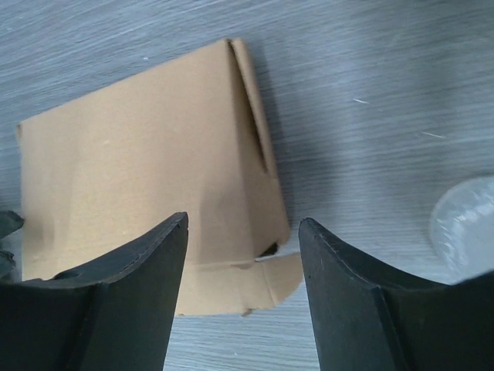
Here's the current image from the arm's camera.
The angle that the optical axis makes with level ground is 70 deg.
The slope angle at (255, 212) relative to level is 74 deg.
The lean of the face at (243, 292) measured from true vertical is 85 deg.
